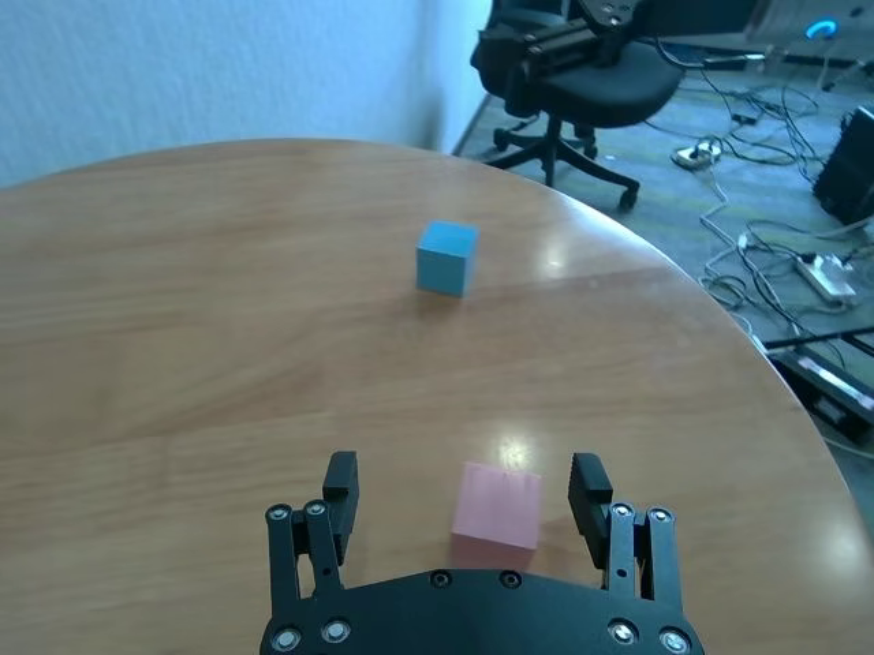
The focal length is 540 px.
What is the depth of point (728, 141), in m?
2.304
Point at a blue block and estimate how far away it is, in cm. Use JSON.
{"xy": [447, 244], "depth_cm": 31.2}
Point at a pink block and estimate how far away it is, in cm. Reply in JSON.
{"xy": [496, 526], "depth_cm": 18.9}
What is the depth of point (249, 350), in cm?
29.1
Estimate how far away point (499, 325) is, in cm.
30.8
